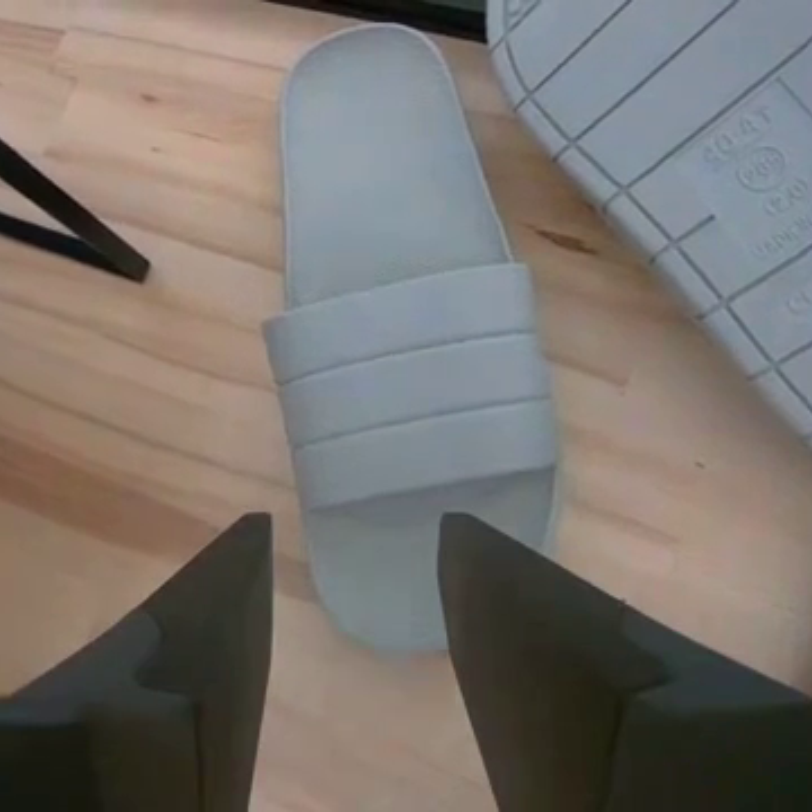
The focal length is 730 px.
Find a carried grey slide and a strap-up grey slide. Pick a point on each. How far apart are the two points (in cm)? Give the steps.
Carried grey slide: pixel (749, 125), depth ≈ 23.3 cm
Strap-up grey slide: pixel (409, 373), depth ≈ 25.1 cm
Offset across the image ≈ 13.3 cm
Depth offset = 25.1 - 23.3 = 1.8 cm
Distance = √(offset across the image² + depth offset²) = √(13.3² + 1.8²) = 13.4 cm
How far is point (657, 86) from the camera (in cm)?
24.5
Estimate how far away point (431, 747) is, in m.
0.281
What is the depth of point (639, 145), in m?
0.250
